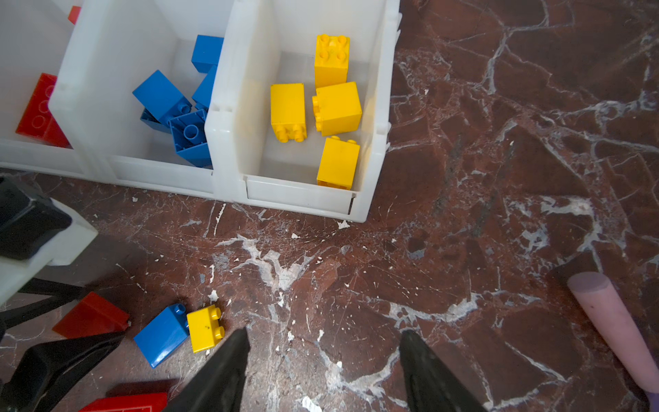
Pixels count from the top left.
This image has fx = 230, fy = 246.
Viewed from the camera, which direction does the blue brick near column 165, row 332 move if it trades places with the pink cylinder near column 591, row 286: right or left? right
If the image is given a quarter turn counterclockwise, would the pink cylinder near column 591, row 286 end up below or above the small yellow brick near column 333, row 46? above
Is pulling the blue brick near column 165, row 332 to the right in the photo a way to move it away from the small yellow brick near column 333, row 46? no
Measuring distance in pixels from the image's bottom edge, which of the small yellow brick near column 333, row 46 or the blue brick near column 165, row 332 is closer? the blue brick
